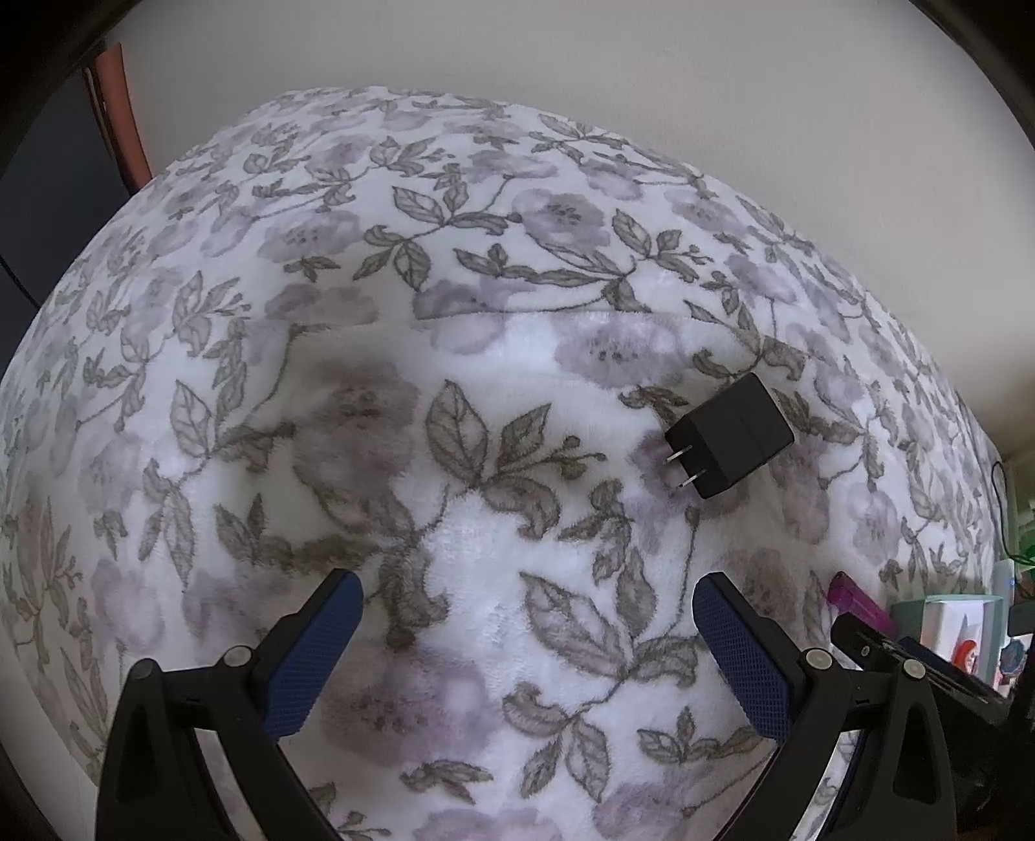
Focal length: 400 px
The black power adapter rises 0.028 m from the bed.
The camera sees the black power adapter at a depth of 0.156 m.
